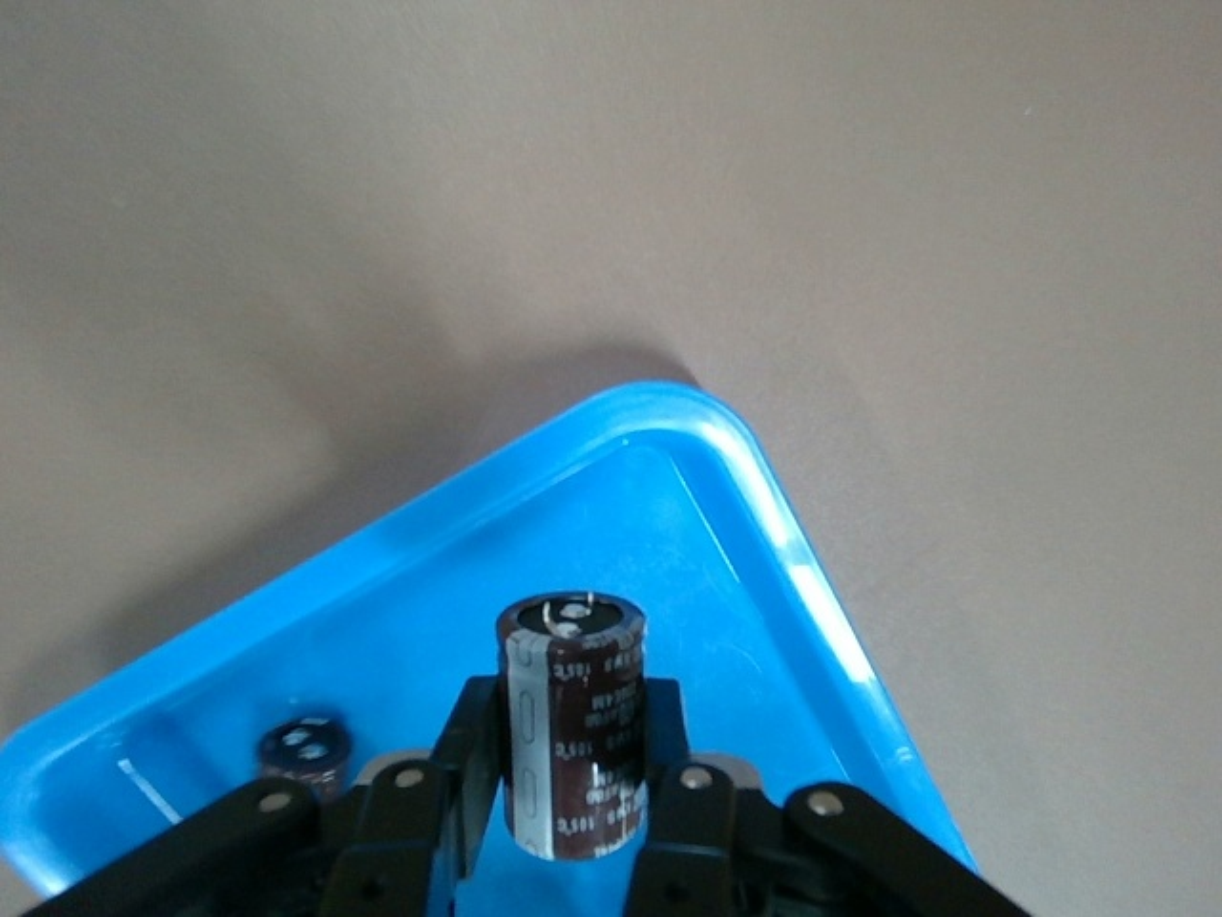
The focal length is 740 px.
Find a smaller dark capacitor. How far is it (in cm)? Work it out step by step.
Position in the image: (304, 749)
Endpoints: (264, 736), (346, 763)
Span in pixels = sqrt((346 - 264)^2 + (763 - 736)^2) = 86 px
Real span: about 3.0 cm
Depth = focal length * real span / span in pixels = 740 * 3.0 / 86 = 25.8 cm
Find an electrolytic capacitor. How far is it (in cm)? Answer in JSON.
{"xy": [569, 736], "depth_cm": 13.4}
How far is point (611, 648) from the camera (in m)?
0.133
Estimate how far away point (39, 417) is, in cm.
22.3
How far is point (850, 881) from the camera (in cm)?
9.7
